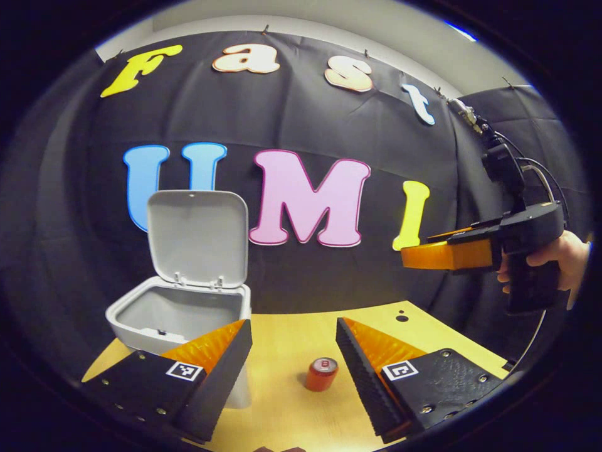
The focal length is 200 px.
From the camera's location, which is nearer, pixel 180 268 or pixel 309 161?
pixel 180 268

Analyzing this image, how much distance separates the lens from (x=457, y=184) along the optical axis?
73.1 centimetres

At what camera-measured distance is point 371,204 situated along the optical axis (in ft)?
2.045

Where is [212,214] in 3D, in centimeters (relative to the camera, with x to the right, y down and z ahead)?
(-14.5, -2.2, 30.5)

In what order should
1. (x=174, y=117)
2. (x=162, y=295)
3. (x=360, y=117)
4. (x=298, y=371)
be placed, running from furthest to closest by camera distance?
1. (x=360, y=117)
2. (x=174, y=117)
3. (x=298, y=371)
4. (x=162, y=295)

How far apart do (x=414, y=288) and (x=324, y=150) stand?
75.6 centimetres

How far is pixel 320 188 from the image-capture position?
0.575 m

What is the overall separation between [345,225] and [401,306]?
0.530m

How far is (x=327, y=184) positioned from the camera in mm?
577

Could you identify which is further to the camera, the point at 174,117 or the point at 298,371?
the point at 174,117

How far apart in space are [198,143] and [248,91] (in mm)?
246

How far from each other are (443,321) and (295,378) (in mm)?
839

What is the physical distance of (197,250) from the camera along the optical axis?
316 millimetres

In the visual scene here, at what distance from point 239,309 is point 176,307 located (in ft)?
0.471

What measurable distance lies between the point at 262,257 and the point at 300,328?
307mm

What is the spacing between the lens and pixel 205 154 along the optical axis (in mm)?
480

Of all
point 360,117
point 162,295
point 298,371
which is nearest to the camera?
point 162,295

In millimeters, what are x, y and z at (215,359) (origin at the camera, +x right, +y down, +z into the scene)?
(-46, 82, 79)

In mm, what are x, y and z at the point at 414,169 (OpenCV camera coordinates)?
(434, -244, 650)

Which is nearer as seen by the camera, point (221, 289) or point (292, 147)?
point (221, 289)

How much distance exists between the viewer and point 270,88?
489 mm

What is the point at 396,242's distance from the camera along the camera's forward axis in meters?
0.677

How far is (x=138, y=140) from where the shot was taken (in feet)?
1.337
